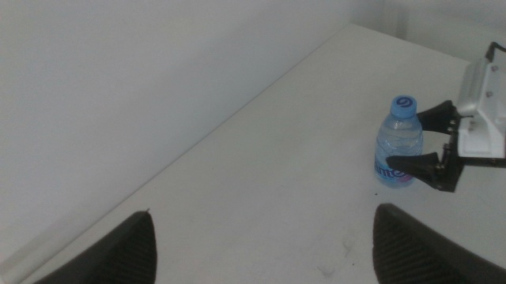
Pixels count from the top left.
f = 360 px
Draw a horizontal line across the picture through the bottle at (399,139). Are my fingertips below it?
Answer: Yes
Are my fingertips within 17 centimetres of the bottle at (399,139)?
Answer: No
